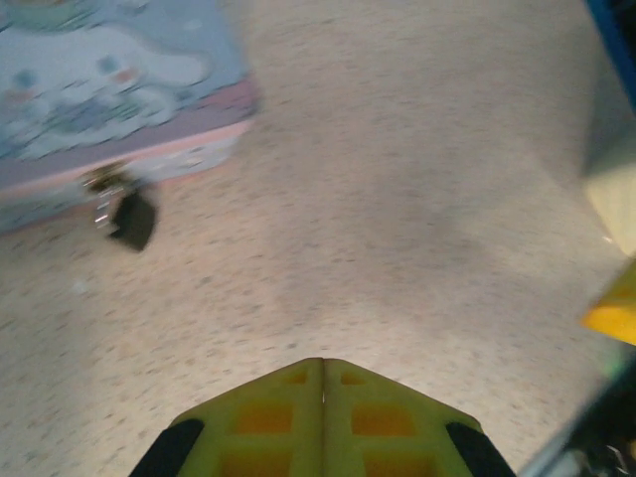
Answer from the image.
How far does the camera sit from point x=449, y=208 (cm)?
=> That's 34.6 cm.
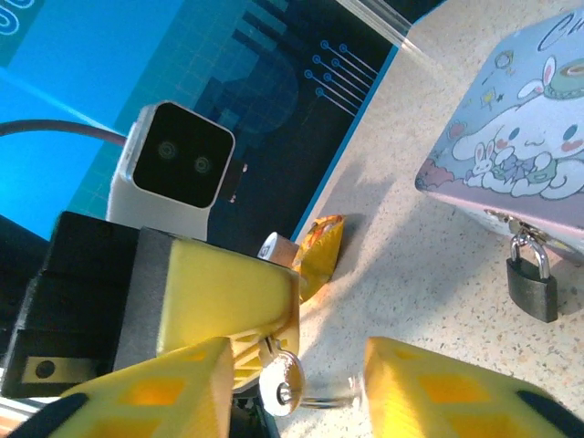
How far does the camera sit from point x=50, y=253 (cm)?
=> That's 13.1 cm.
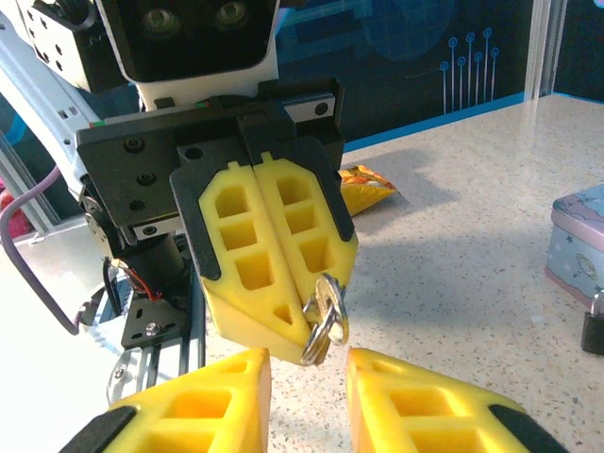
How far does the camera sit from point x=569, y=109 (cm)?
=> That's 64.7 cm.
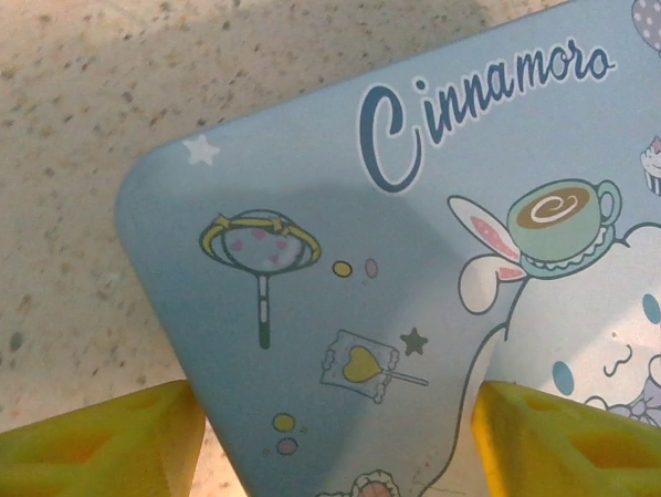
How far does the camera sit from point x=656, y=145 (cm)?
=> That's 11.8 cm.
